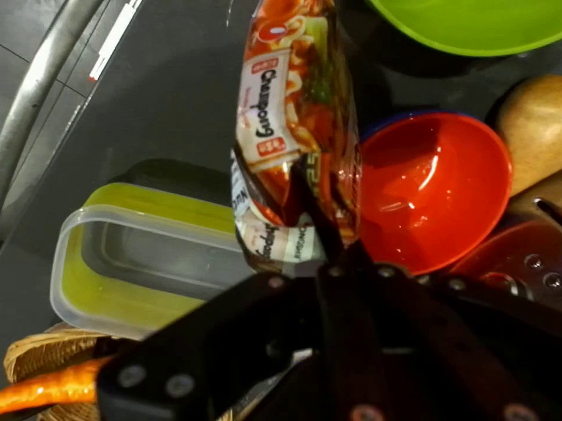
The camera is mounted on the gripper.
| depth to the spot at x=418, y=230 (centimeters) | 37.6 |
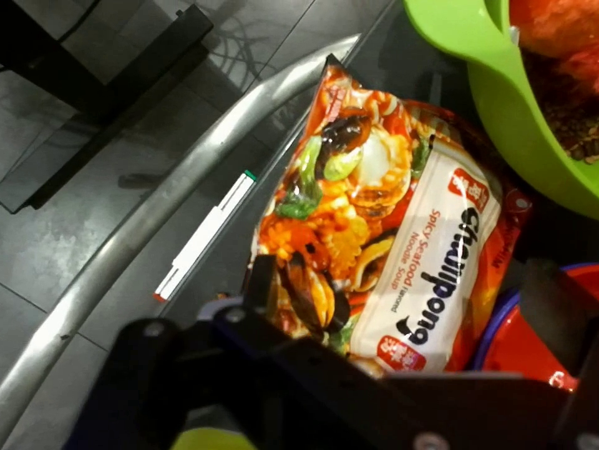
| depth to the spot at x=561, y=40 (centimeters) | 20.3 |
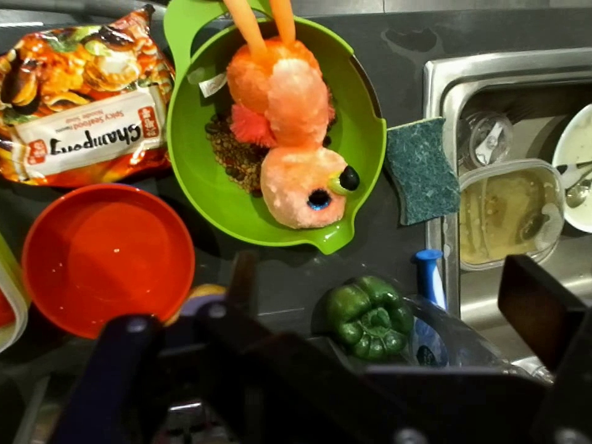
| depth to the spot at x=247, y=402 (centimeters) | 9.7 |
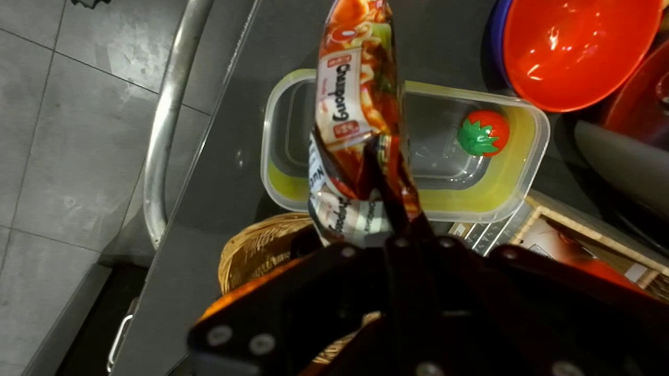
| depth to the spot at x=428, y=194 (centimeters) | 39.6 |
